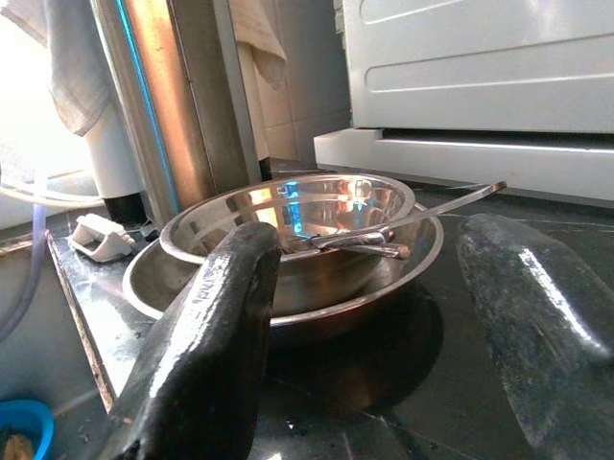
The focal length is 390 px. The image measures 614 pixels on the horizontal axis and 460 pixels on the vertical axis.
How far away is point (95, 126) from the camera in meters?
0.362

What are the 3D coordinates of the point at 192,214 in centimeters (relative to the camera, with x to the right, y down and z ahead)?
(-7.2, -0.6, 24.5)

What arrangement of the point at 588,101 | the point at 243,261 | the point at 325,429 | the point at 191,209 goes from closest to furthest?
the point at 243,261 → the point at 325,429 → the point at 191,209 → the point at 588,101

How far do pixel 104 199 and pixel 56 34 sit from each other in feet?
0.523

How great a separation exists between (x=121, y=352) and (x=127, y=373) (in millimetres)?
20

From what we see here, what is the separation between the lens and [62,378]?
45.6 centimetres

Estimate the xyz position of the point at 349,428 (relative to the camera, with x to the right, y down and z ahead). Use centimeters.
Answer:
(1.8, 8.0, 14.6)

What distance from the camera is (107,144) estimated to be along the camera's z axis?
0.372 metres

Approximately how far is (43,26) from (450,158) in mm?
407

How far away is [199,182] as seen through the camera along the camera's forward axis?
0.332 meters

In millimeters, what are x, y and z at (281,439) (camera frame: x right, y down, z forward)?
(-8, 83, 144)

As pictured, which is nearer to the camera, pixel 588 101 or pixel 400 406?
pixel 400 406

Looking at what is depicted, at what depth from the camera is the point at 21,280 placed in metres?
0.413

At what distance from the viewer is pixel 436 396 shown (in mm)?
156

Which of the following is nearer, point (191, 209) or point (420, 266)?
point (420, 266)

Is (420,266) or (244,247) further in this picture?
(420,266)

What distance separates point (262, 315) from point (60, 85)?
1.204 ft

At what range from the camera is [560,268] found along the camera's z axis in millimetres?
65

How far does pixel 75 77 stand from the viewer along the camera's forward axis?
0.341 meters

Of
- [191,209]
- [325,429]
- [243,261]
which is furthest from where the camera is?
[191,209]

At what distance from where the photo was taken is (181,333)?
59mm

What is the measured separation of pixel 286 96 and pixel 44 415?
0.533 m

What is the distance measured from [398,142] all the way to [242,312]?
1.420 ft
